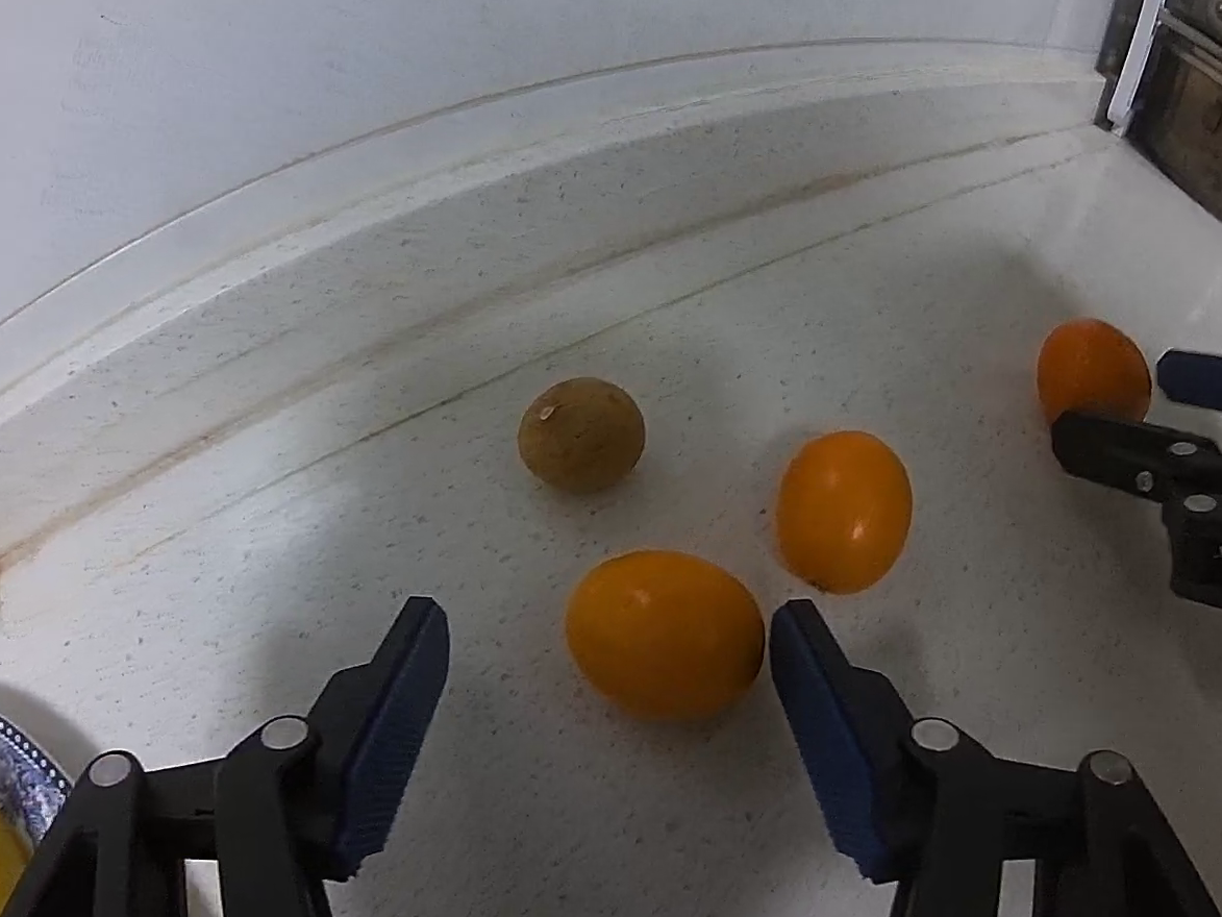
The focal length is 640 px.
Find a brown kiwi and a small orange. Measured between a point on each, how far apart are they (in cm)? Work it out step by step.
Brown kiwi: pixel (583, 427), depth ≈ 13.7 cm
Small orange: pixel (665, 634), depth ≈ 10.3 cm
Gap in the image plane ≈ 3.8 cm
Depth gap = 13.7 − 10.3 = 3.4 cm
Distance = √(gap in the image plane² + depth gap²) = √(3.8² + 3.4²) = 5.1 cm
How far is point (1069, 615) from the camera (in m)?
0.126
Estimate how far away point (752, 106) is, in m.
0.195
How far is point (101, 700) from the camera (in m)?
0.112
